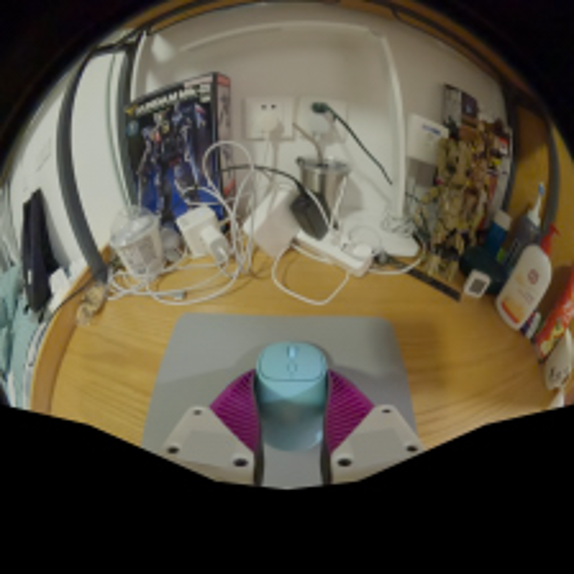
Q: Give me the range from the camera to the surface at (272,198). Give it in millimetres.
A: It's 291 millimetres away.
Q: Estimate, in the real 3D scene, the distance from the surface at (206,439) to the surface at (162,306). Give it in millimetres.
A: Close to 247 millimetres.
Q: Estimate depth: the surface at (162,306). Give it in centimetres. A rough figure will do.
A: It's about 27 centimetres away.
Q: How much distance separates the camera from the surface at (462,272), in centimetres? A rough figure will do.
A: The surface at (462,272) sits about 33 centimetres away.
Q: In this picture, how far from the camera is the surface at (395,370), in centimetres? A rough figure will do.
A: Roughly 21 centimetres from the viewpoint.
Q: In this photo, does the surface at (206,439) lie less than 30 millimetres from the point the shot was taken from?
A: Nope
